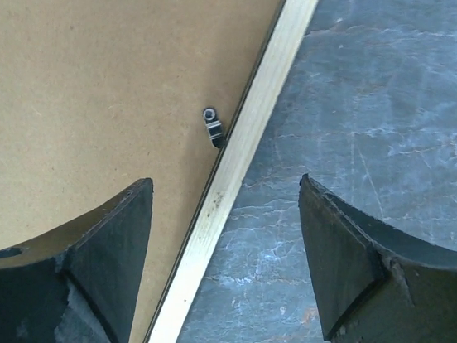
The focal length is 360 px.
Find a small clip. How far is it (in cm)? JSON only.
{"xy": [214, 129], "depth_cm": 19.0}
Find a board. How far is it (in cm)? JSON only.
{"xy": [64, 49], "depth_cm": 17.5}
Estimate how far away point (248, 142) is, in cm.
18.3
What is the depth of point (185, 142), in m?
0.191
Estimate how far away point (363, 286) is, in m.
0.078
